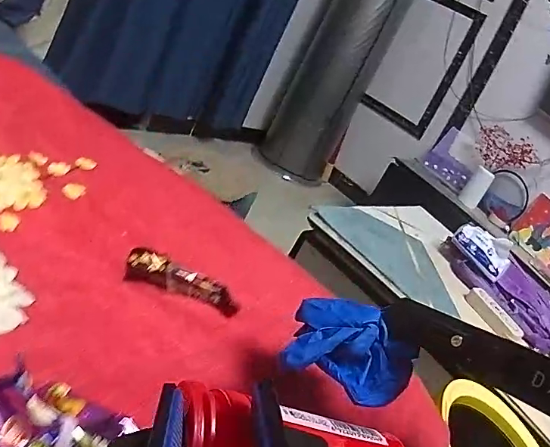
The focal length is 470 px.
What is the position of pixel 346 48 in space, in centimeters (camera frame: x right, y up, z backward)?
(38.3, 90.3, -226.1)

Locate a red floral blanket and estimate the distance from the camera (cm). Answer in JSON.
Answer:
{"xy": [136, 171], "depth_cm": 39.8}

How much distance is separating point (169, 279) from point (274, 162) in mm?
2291

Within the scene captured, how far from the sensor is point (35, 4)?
1.265m

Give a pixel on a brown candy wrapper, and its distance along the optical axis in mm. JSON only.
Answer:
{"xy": [179, 277], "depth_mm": 290}

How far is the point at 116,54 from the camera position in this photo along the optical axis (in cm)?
178.6

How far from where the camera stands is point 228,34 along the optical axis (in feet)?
6.963

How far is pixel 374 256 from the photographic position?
942 mm

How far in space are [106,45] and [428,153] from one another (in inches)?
63.52

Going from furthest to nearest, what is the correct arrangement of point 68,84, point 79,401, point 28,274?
point 68,84, point 28,274, point 79,401

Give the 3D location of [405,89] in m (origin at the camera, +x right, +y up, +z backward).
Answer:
(0.733, 0.751, -2.450)

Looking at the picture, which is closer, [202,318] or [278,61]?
[202,318]

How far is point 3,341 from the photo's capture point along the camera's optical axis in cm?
18.8

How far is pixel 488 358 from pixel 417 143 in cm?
244.2

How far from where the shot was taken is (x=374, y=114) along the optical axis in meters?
2.578

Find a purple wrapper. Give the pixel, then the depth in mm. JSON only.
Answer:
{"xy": [32, 428], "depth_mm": 133}

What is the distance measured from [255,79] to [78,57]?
93.9cm

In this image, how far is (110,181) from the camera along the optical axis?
0.362 metres

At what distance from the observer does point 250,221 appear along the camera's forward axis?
6.073 ft
